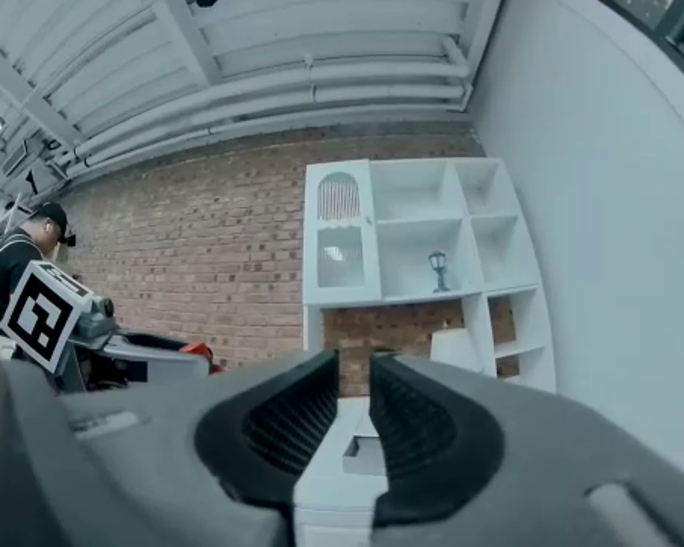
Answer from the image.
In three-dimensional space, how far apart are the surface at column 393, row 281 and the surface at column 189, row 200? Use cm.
approx. 151.1cm
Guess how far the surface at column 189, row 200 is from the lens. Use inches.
approx. 56.6in
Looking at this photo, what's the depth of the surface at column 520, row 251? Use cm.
approx. 90.2cm
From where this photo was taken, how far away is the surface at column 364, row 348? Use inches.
approx. 45.0in
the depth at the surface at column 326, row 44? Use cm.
approx. 112.9cm
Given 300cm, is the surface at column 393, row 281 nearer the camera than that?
yes
